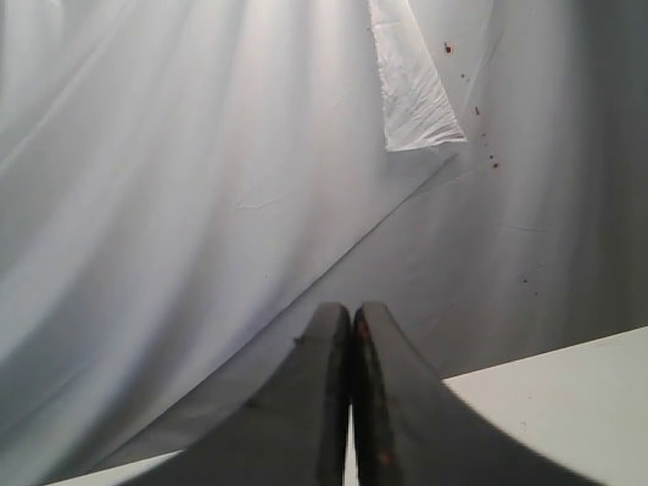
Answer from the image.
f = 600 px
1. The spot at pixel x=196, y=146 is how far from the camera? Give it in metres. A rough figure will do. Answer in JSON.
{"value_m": 1.3}
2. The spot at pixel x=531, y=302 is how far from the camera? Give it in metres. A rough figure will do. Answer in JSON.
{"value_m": 1.4}
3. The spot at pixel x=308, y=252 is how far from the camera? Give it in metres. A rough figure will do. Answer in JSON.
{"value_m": 1.3}
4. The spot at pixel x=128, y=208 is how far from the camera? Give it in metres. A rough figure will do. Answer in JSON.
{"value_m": 1.3}
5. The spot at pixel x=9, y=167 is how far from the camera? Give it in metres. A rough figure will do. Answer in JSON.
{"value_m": 1.3}
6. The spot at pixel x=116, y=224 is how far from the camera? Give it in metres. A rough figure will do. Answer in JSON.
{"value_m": 1.3}
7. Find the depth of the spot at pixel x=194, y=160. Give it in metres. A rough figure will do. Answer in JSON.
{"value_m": 1.3}
